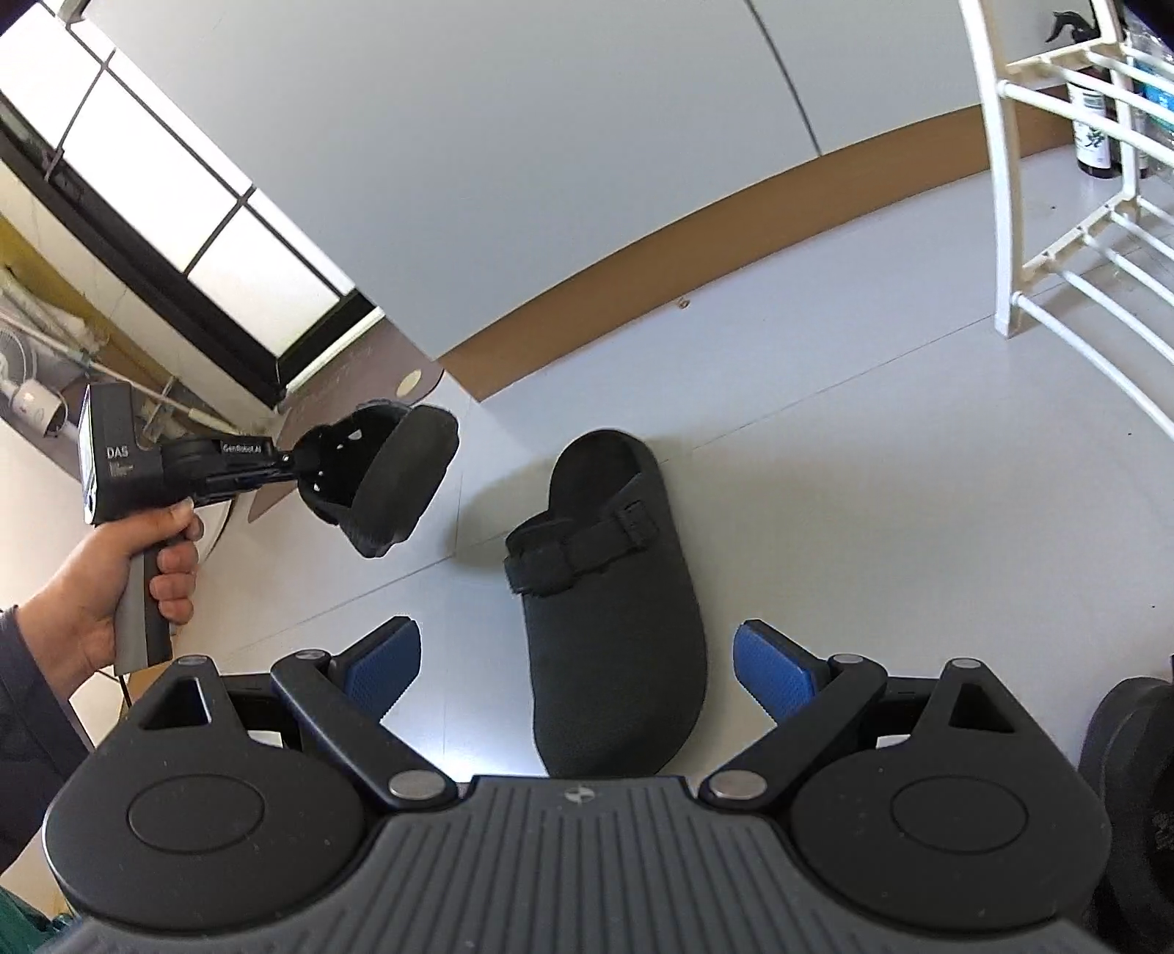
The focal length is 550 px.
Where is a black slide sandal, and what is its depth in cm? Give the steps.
Location: (596, 568)
Edges: (525, 619), (692, 591)
Span in pixels = sqrt((692 - 525)^2 + (619 - 591)^2) = 169 px
Physical span ≈ 11.1 cm
Depth = focal length * physical span / span in pixels = 550 * 11.1 / 169 = 36.1 cm
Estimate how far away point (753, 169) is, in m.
0.449
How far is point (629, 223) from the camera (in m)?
0.495
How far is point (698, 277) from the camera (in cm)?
55.5
